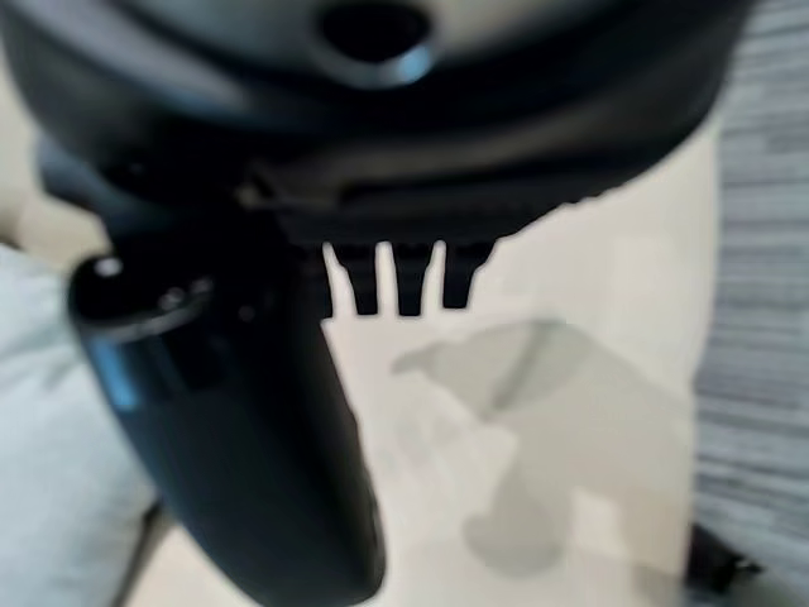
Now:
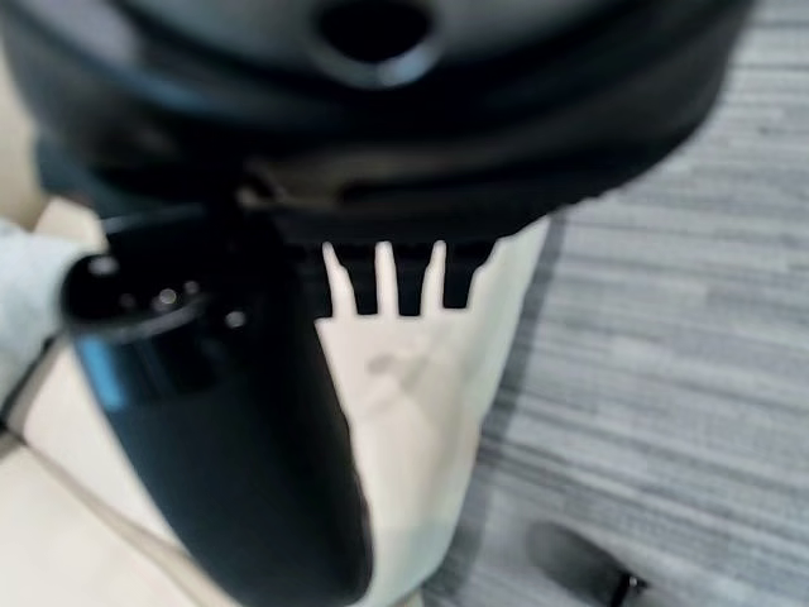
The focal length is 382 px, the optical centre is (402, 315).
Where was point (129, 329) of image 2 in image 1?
on the gripper
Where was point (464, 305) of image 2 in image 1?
on the gripper
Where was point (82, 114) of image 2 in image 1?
on the gripper
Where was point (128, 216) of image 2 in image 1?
on the gripper
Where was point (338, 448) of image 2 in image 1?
on the gripper
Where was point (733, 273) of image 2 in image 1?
out of view
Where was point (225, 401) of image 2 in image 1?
on the gripper
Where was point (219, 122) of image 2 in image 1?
on the gripper
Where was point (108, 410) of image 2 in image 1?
on the gripper
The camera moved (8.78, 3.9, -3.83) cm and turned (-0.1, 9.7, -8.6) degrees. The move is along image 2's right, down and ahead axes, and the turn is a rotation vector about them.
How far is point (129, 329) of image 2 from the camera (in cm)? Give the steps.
Match in image 1: it moves with the camera, so can't triangulate
Depth ≈ 6.0 cm
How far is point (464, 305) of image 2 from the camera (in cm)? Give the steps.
Match in image 1: it moves with the camera, so can't triangulate
Depth ≈ 12.1 cm
